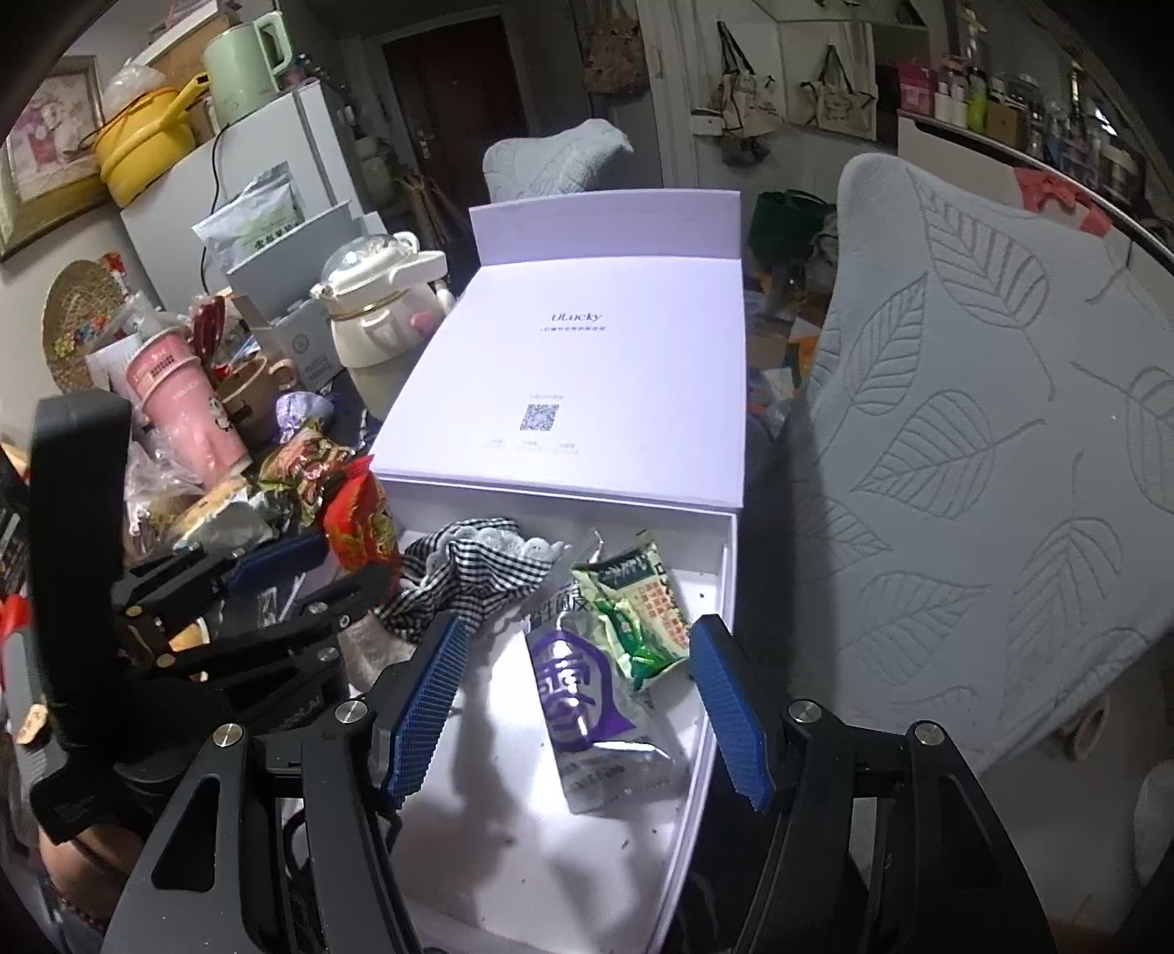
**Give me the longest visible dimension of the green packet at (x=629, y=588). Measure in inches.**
2.2 in.

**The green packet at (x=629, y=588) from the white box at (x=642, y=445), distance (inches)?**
2.9 in.

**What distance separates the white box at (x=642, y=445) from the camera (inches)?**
8.9 in.

